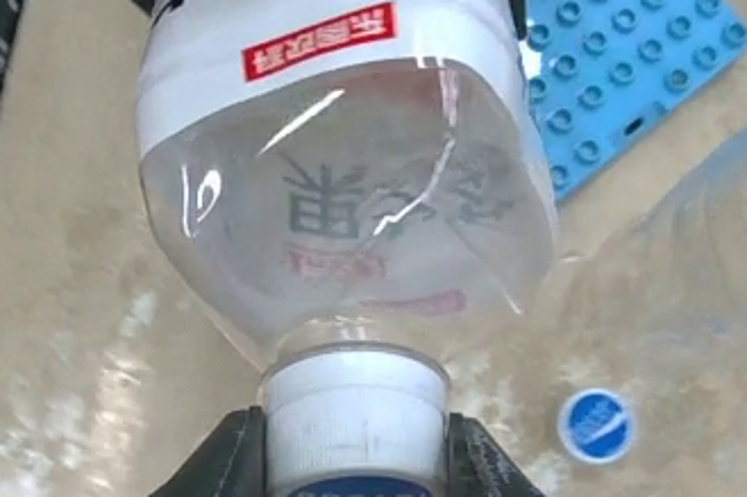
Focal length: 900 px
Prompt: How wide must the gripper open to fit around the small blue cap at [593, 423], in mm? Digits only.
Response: 29

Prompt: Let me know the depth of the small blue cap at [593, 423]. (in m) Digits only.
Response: 0.337

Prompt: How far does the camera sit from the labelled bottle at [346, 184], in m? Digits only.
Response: 0.144

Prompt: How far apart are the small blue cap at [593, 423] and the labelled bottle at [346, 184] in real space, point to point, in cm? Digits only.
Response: 22.1

